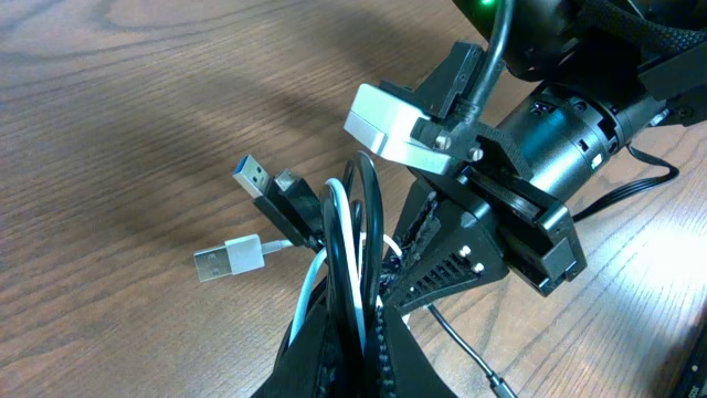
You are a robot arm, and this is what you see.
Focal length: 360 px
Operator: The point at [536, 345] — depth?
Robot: Approx. 35.2 cm
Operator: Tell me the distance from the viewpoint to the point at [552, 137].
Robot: Approx. 17.7 cm
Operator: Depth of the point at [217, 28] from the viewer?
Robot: Approx. 36.5 cm
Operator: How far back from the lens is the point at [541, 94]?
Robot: Approx. 19.0 cm
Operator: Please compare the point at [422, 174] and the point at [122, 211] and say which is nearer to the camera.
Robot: The point at [422, 174]
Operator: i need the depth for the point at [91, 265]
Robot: Approx. 26.5 cm
